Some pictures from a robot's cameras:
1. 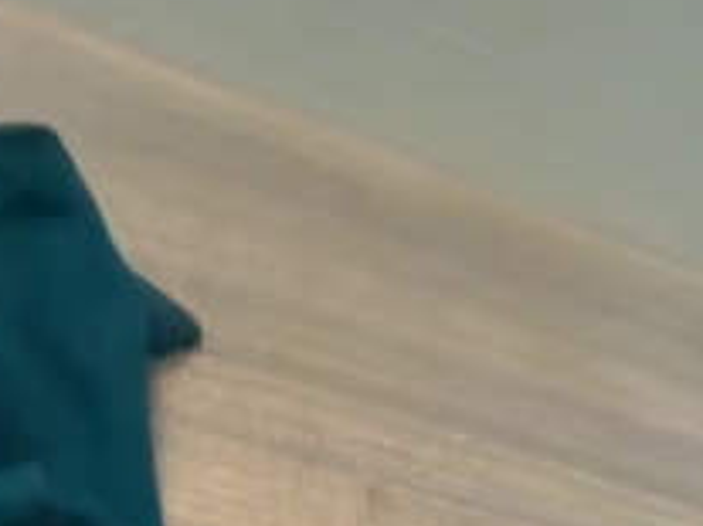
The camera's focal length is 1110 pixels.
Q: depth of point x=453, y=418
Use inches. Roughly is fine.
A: 17
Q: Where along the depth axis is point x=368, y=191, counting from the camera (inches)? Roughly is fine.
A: 22
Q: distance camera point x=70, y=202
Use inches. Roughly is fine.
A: 13
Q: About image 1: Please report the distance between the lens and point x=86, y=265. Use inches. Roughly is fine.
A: 13
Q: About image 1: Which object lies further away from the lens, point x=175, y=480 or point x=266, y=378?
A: point x=266, y=378
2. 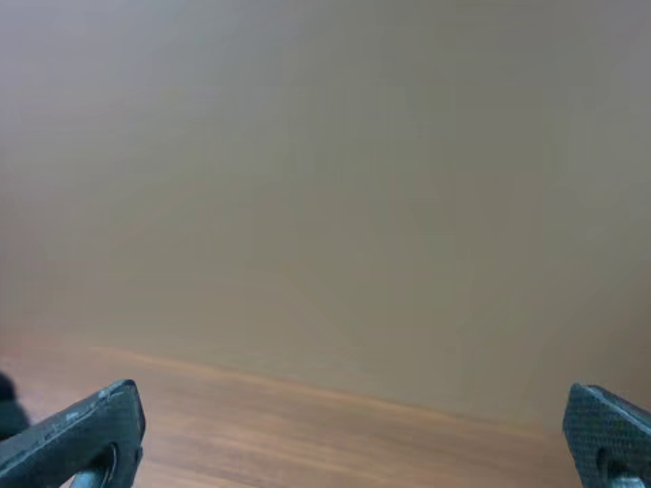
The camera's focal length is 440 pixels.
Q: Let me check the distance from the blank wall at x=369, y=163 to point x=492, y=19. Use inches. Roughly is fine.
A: 9
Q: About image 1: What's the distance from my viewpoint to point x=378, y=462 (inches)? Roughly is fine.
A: 15
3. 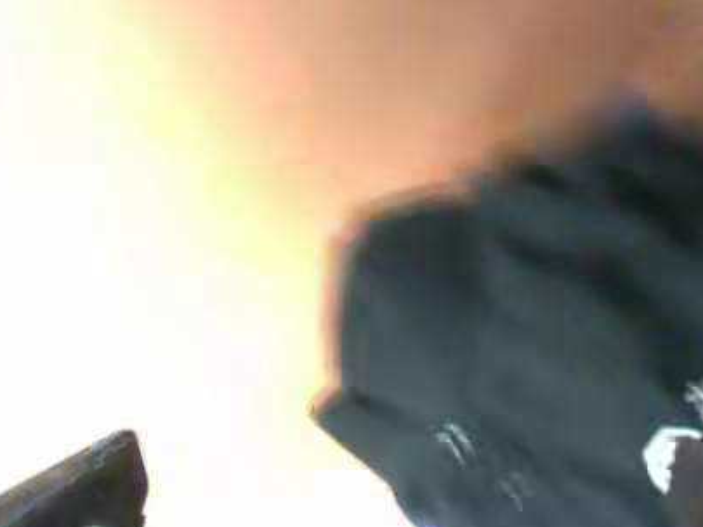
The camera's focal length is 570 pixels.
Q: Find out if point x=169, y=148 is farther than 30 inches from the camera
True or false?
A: False
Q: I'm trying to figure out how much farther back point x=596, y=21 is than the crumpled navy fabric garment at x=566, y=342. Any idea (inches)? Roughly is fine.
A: 9
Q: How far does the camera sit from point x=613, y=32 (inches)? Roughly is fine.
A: 17
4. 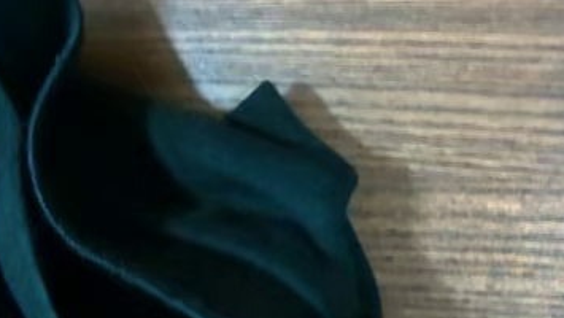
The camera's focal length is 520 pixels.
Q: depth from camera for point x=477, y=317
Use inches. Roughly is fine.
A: 4
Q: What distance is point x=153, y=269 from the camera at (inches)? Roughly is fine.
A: 4
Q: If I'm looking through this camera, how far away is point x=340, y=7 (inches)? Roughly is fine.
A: 4
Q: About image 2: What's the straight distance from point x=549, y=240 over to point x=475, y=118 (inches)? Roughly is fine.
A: 7
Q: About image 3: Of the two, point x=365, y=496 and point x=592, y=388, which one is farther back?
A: point x=365, y=496
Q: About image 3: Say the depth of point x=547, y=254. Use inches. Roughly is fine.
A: 10
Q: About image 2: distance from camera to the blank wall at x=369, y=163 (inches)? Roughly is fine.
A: 24
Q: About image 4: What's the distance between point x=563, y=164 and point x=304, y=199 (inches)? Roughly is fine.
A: 2
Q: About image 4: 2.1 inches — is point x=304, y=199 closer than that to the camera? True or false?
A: False
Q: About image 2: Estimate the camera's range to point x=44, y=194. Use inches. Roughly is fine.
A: 31
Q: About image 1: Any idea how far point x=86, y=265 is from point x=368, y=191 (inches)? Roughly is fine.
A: 10
